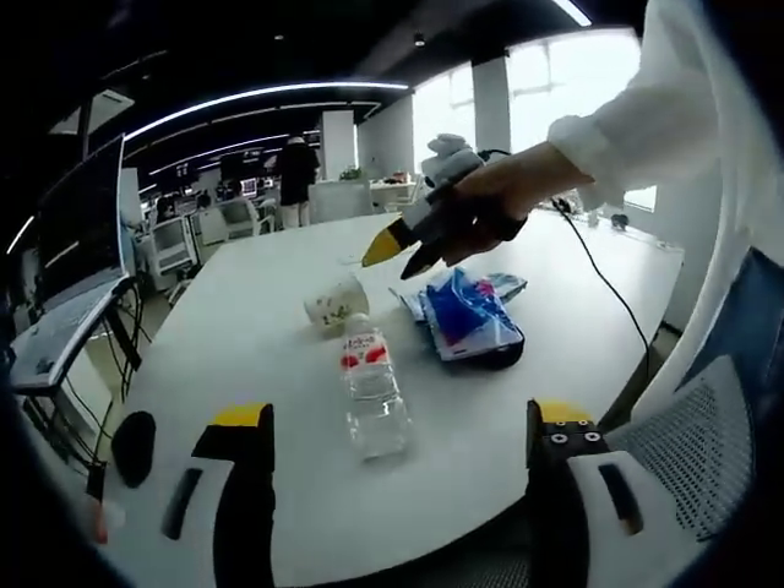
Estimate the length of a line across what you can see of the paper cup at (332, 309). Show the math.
Physical size ≈ 8.9 cm
Edges: (312, 324), (363, 288)
Size in the image = √((363 − 312)² + (324 − 288)²) = 62 px
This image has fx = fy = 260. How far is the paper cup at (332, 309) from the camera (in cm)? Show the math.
Depth = focal length × physical size / size in the image = 260 × 8.9 / 62 = 37.3 cm
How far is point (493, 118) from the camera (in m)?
2.531
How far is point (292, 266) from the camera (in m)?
0.626
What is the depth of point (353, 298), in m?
0.352
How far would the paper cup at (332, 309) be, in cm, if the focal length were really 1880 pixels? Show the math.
Depth = focal length × physical size / size in the image = 1880 × 8.9 / 62 = 269.9 cm
